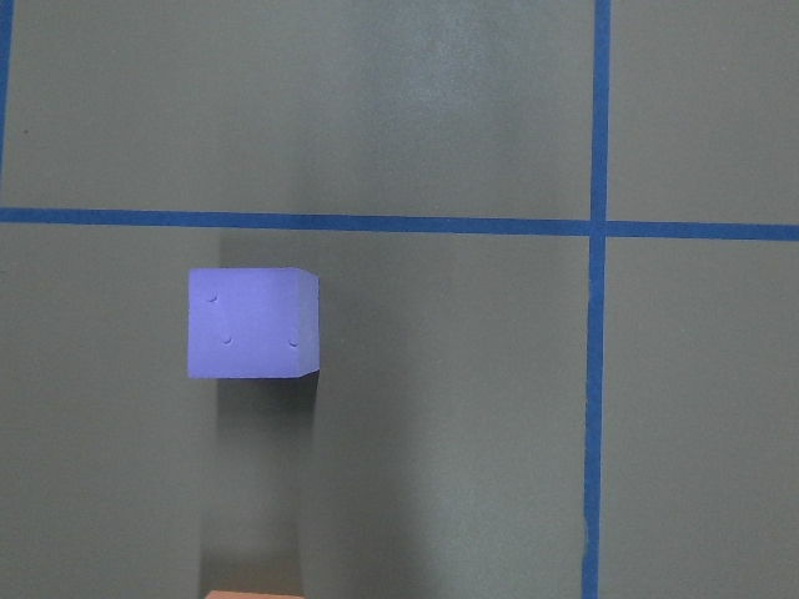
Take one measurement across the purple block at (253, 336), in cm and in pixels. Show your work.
Actual span ≈ 5.9 cm
Edges: (253, 268), (253, 377)
Span in the image = 377 − 268 = 109 px
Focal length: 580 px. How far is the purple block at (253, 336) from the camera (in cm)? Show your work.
Depth = focal length × actual span / span in the image = 580 × 5.9 / 109 = 31.4 cm
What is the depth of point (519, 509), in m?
0.363
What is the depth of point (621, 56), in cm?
37.4
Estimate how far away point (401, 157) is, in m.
0.378
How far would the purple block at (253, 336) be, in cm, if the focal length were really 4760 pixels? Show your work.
Depth = focal length × actual span / span in the image = 4760 × 5.9 / 109 = 257.7 cm
